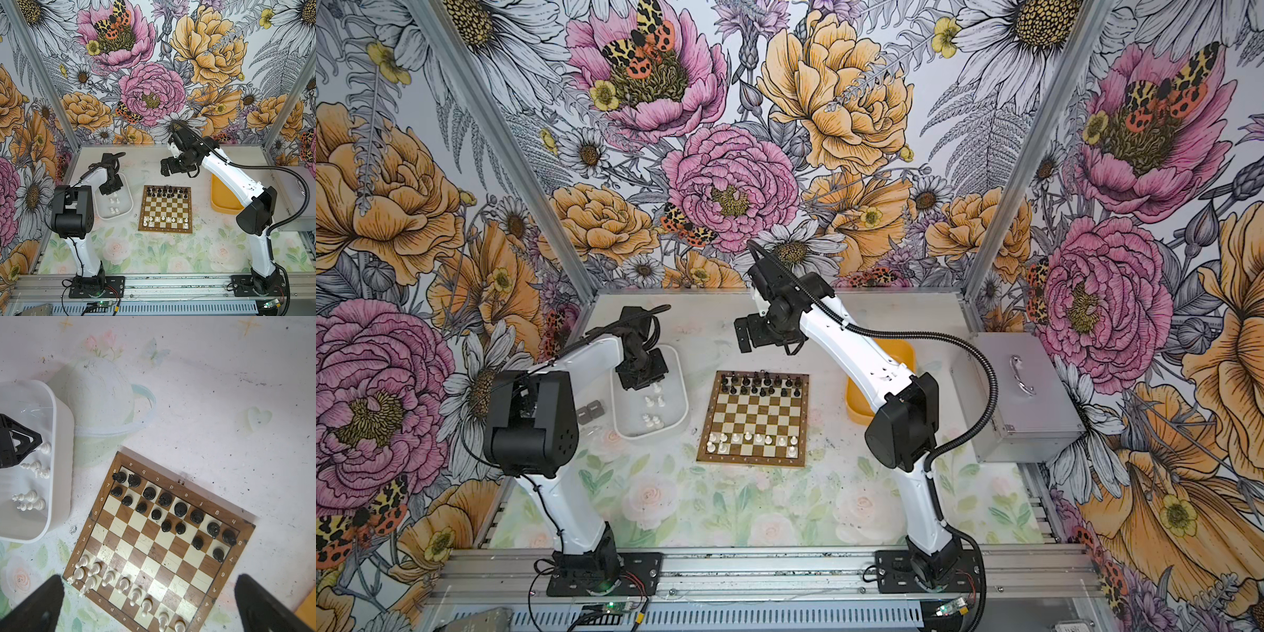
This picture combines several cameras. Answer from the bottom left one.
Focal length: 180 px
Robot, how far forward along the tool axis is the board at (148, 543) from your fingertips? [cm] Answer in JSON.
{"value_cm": 15.4}
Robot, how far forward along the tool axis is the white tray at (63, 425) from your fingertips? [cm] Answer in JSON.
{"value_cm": 24.4}
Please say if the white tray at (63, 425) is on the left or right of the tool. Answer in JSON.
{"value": "left"}
